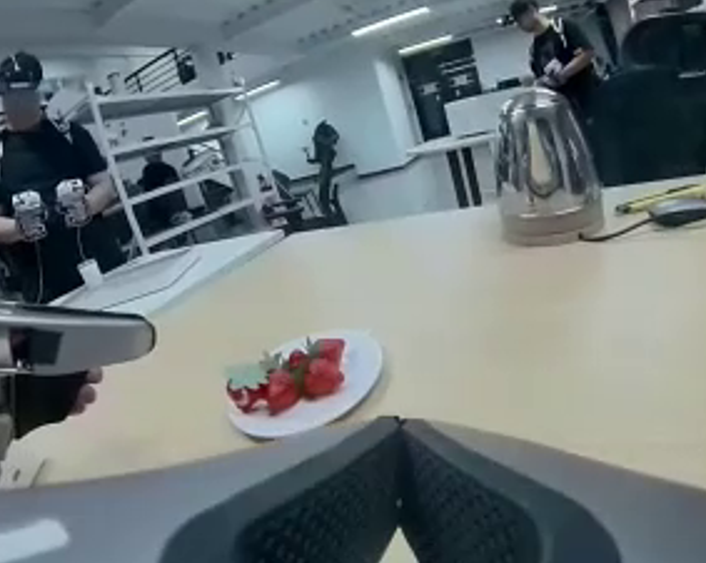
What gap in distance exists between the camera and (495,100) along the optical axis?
82.86 inches

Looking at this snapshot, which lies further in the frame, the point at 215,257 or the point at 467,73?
the point at 467,73

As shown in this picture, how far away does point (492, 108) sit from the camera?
2.139 m

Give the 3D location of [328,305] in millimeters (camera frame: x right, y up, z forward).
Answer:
(-35, -33, 522)

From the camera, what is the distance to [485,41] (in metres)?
4.303

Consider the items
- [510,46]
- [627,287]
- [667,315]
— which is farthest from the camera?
[510,46]

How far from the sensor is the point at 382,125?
495.1 cm

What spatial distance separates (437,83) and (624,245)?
5242 mm

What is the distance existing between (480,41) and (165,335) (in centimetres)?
541.1

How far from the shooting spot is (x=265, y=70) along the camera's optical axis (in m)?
5.185

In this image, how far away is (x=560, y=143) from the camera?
415 millimetres

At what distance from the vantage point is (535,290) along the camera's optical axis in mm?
381

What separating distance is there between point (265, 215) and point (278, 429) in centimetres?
457.6

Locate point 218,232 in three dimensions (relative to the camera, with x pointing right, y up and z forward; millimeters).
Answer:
(-1655, 572, 4530)

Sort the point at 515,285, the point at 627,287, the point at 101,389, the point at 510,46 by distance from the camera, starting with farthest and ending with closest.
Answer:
1. the point at 510,46
2. the point at 101,389
3. the point at 515,285
4. the point at 627,287

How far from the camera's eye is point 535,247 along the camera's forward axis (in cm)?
47.3

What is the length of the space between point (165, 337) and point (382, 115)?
4.971 m

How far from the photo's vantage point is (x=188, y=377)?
446mm

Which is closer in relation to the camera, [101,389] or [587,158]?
[587,158]

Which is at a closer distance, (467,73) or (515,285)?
(515,285)

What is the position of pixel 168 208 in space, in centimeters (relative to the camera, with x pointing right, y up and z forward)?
(-183.6, 69.1, 355.3)

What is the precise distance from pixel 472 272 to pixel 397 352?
0.174m

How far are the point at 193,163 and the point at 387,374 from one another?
12.623 feet
